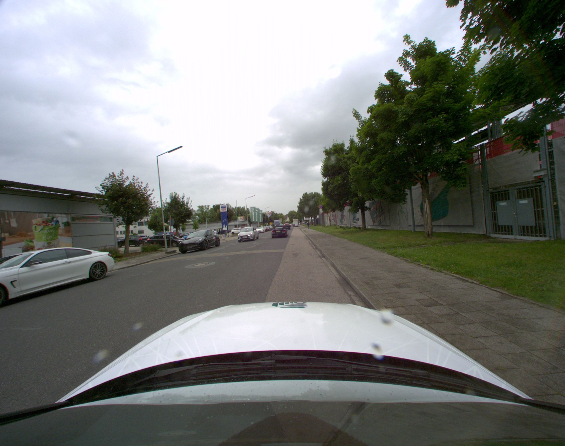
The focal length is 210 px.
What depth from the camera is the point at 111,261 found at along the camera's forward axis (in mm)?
8560

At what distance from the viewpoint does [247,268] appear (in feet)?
24.1

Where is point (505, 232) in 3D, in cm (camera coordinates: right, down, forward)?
(912, 46, 882)

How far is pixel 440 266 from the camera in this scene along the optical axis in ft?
17.1

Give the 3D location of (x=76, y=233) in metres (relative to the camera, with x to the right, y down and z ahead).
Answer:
(-16.07, 0.87, 16.17)

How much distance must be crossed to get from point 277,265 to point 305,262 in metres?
1.11

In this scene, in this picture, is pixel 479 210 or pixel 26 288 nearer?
pixel 26 288

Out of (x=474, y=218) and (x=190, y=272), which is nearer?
(x=190, y=272)

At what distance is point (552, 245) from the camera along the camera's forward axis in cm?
583

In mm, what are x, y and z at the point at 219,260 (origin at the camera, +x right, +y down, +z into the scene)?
(-2957, 1703, 9334)

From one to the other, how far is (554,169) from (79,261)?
1625 cm

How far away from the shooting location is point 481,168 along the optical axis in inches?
379

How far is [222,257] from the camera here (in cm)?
1069

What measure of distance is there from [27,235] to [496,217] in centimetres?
2549

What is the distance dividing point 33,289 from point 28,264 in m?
0.71

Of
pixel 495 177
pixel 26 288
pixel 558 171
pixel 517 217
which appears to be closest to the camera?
pixel 26 288

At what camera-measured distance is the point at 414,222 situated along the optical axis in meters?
14.1

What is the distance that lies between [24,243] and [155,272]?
12.2 meters

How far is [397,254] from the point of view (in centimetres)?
723

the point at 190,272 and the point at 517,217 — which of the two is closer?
the point at 190,272

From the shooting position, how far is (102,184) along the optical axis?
15507 millimetres

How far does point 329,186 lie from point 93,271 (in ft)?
56.4

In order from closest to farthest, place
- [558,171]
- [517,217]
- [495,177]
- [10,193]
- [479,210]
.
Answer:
[558,171]
[517,217]
[495,177]
[479,210]
[10,193]
